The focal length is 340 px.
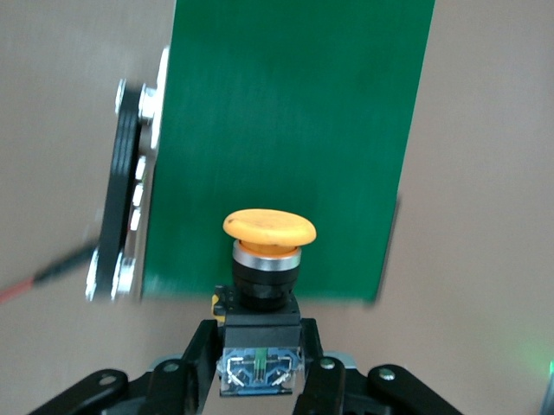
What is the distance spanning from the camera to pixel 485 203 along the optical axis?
33.1 centimetres

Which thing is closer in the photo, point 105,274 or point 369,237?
point 105,274

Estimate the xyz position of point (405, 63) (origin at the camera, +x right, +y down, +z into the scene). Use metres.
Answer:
(0.077, -0.090, 0.203)

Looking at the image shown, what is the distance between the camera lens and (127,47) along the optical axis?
22.4cm

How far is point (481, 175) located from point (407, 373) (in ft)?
0.915

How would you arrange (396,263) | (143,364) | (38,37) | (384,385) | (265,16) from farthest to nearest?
(396,263) → (143,364) → (38,37) → (265,16) → (384,385)

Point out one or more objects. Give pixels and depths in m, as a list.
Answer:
- yellow-capped button [267,228]: 0.131 m

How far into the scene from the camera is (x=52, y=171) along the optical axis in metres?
0.223

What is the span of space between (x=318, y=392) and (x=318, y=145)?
0.138 m

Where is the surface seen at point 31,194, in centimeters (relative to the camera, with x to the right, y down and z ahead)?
(-16.6, -1.1, 22.2)

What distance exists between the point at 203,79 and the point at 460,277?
30.7cm

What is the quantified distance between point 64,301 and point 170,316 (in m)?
0.075

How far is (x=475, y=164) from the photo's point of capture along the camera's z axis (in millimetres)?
321

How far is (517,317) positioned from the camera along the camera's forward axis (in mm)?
369

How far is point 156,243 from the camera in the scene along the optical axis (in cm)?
18.3

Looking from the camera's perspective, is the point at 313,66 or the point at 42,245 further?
the point at 42,245

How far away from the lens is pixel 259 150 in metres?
0.190

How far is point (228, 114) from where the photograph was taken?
0.182 metres
